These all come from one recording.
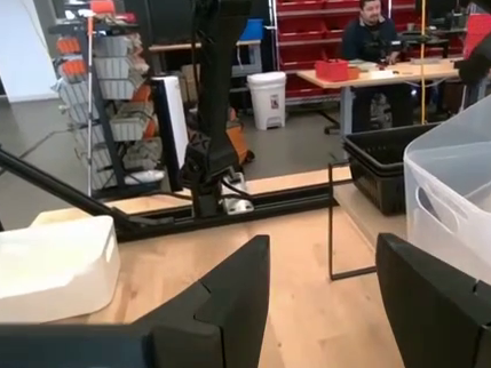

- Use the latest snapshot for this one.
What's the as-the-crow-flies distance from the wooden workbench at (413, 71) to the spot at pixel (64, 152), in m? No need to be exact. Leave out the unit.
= 3.2
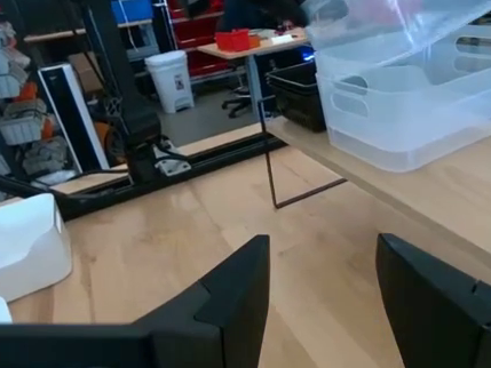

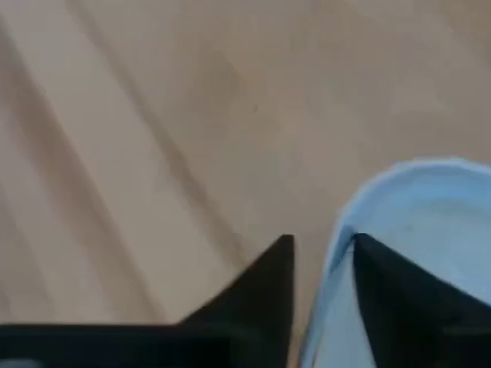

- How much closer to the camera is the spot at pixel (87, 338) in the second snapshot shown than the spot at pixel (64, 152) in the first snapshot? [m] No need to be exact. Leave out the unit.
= 3.7
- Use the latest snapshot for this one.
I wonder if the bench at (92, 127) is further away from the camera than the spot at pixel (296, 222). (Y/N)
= Y
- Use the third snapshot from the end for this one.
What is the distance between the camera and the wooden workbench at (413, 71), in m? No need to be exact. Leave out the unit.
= 2.4
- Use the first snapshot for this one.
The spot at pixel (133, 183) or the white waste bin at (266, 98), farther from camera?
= white waste bin at (266, 98)
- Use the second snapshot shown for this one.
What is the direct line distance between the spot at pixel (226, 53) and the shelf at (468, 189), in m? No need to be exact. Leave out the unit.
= 2.4
